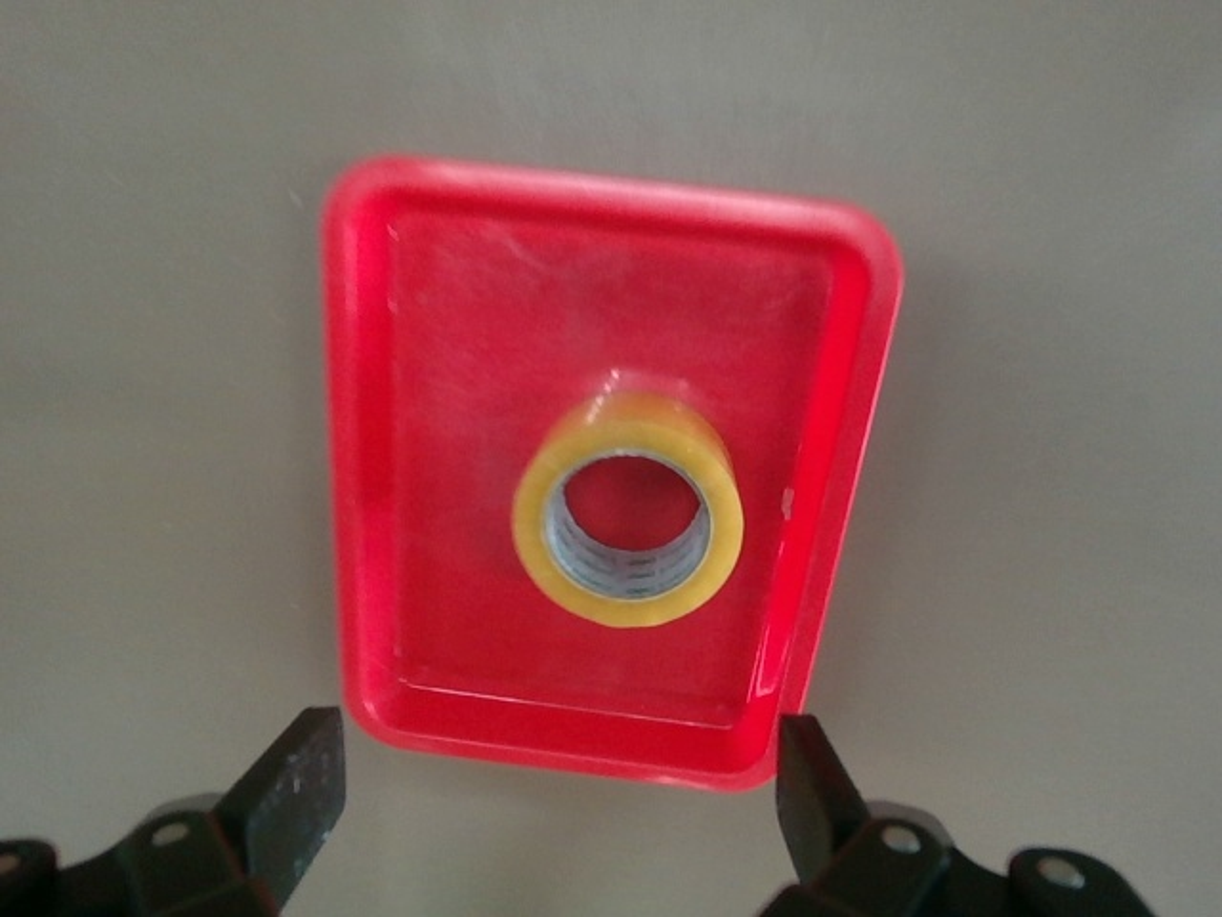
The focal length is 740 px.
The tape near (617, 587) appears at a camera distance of 39 cm.
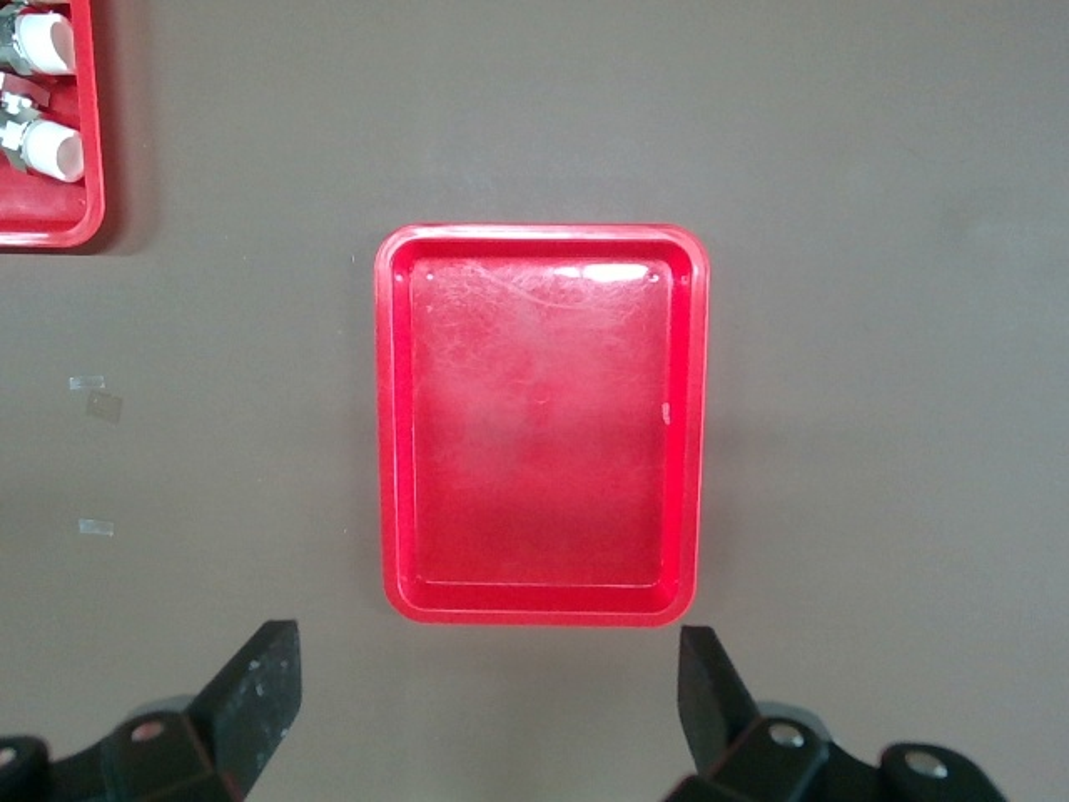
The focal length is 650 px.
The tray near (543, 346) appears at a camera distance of 55 cm.
